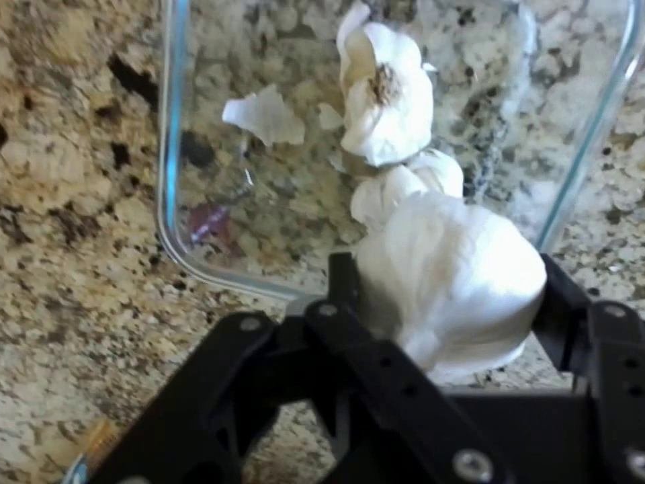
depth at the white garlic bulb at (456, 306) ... 13.1cm
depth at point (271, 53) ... 23.8cm
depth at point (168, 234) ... 29.3cm
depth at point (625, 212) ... 24.5cm
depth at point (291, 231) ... 27.9cm
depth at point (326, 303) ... 12.6cm
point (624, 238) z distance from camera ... 25.1cm
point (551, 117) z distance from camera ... 23.1cm
